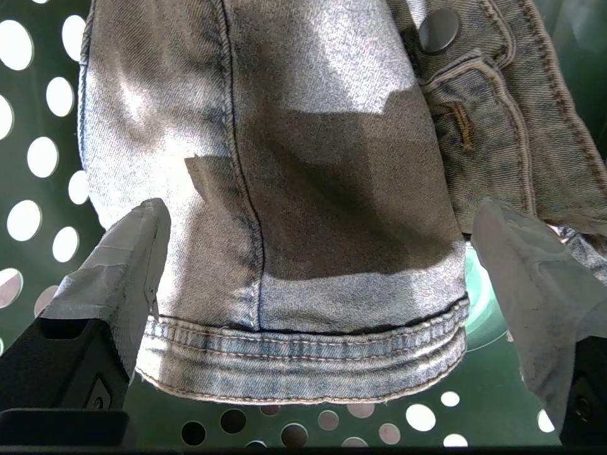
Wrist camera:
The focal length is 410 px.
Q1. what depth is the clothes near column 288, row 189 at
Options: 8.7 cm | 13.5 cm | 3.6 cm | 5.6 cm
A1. 13.5 cm

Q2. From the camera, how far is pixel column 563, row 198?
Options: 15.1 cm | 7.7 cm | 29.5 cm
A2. 15.1 cm

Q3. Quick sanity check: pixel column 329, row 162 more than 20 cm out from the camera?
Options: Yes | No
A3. No

